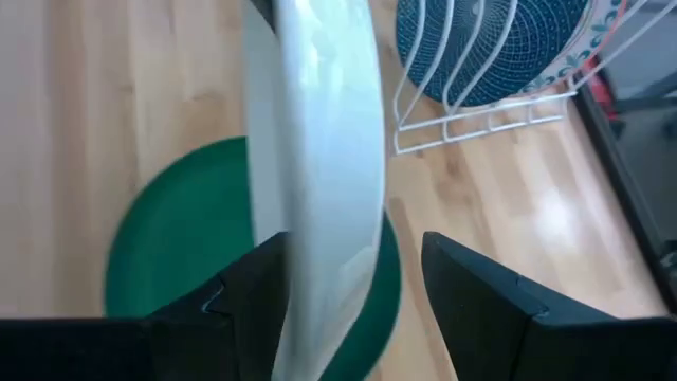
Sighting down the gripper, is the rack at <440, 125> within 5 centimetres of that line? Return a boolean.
false

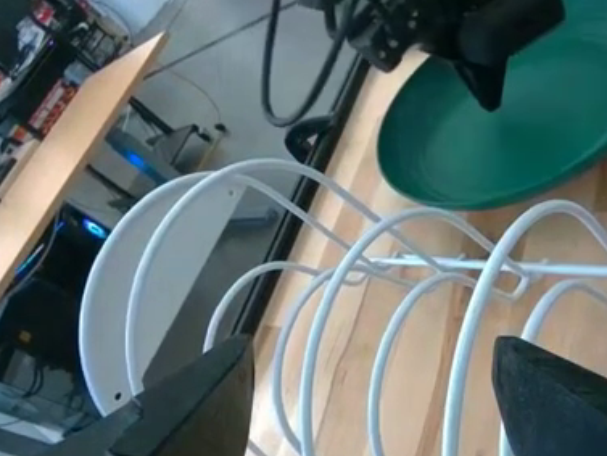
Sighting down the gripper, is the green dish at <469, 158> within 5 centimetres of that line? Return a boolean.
false

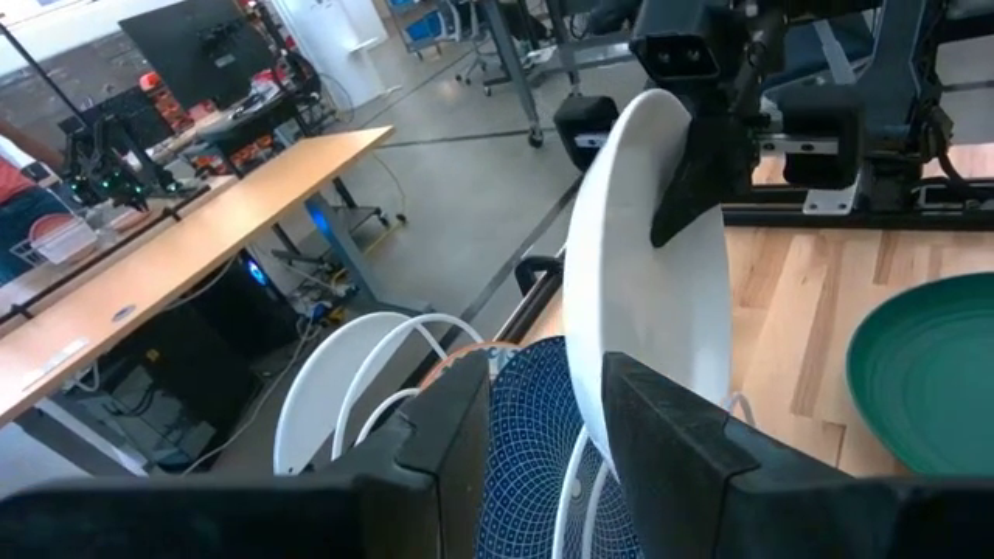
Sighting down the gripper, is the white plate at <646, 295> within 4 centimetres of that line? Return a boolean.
false

